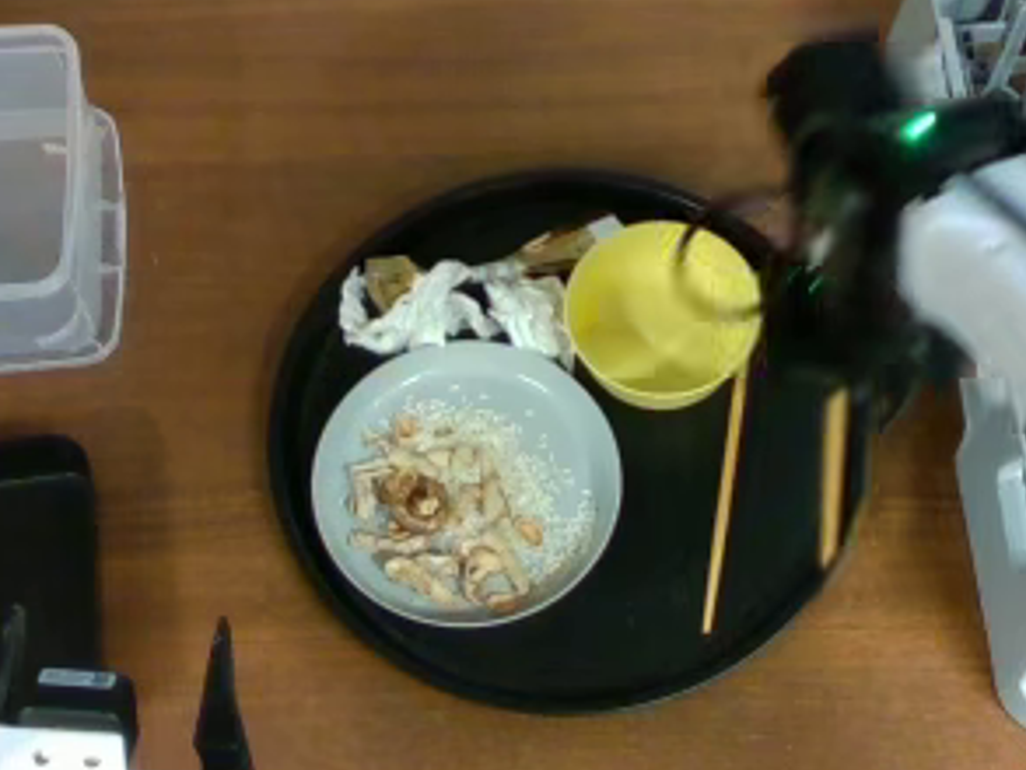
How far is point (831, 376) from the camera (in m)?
0.802
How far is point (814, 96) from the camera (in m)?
0.724
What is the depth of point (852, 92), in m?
0.706
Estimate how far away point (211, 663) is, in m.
0.743
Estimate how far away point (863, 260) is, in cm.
68.3
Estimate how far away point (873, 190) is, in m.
0.652
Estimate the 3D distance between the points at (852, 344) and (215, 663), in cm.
33.8
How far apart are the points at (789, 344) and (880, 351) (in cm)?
5.1
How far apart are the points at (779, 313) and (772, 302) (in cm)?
0.7
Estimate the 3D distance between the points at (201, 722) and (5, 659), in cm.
11.7
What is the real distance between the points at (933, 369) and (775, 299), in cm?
8.6
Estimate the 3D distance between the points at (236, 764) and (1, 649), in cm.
12.8
